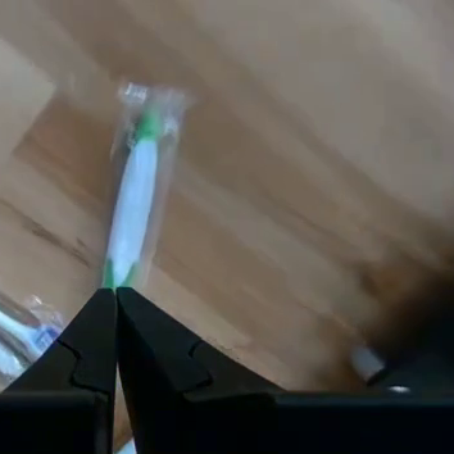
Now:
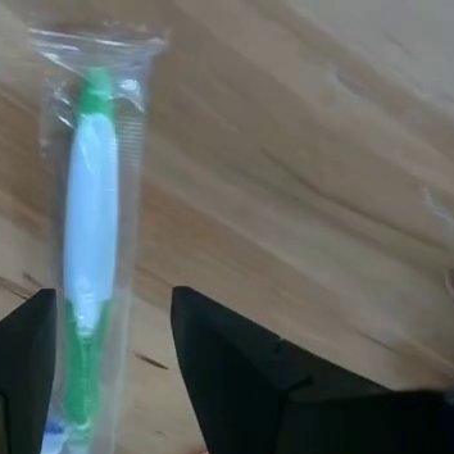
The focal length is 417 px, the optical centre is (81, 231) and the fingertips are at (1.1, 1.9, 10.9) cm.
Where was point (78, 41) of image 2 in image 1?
[145, 93]
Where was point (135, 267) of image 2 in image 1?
[157, 242]
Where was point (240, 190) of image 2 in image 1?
[230, 199]
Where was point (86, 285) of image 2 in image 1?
[123, 252]
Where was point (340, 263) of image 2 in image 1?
[287, 253]
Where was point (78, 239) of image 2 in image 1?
[122, 221]
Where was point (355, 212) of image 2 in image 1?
[300, 220]
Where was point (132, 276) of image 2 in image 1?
[154, 248]
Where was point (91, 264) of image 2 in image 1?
[128, 240]
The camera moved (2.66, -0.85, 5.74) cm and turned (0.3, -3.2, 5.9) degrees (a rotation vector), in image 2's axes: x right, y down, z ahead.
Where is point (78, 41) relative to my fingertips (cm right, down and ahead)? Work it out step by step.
Match in image 1: (145, 93)
Lens distortion: small
With the camera's turn undone = (145, 93) rotated by (-0.3, 3.2, -5.9) degrees = (154, 87)
Disparity in x = 154 - 78 = 76 px
Pixels from centre = 154 - 81 = 73 px
Depth = (focal length × move right - pixels from centre × move ahead) / disparity = (417 × 2.66 - 73 × 5.74) / 76 = (1109.22 - 419.02) / 76 = 690.2 / 76 = 9.1 cm
Right of the camera = (x - centre x) × depth / focal length = (78 - 81) × 9.1 / 417 = -0.1 cm
Down from the camera = (y - centre y) × depth / focal length = (41 - 231) × 9.1 / 417 = -4.1 cm
From the fingertips = (right, down, depth) - fingertips = (-0.1, -4.1, 9.1) - (1.1, 1.9, 10.9) = (-1.2, -6.0, -1.8) cm
Would closing now pinch that exact spot? no
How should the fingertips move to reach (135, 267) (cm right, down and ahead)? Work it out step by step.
Match in image 1: (157, 242)
Lens distortion: small
With the camera's turn undone = (157, 242) rotated by (-0.3, 3.2, -5.9) degrees = (182, 235)
Disparity in x = 182 - 135 = 47 px
Pixels from centre = 182 - 81 = 101 px
Depth = (focal length × move right - pixels from centre × move ahead) / disparity = (417 × 2.66 - 101 × 5.74) / 47 = (1109.22 - 579.74) / 47 = 529.48 / 47 = 11.3 cm
Right of the camera = (x - centre x) × depth / focal length = (135 - 81) × 11.3 / 417 = 1.5 cm
Down from the camera = (y - centre y) × depth / focal length = (267 - 231) × 11.3 / 417 = 1.0 cm
From the fingertips = (right, down, depth) - fingertips = (1.5, 1.0, 11.3) - (1.1, 1.9, 10.9) = (0.4, -0.9, 0.4) cm
Would closing now pinch that exact spot? maybe
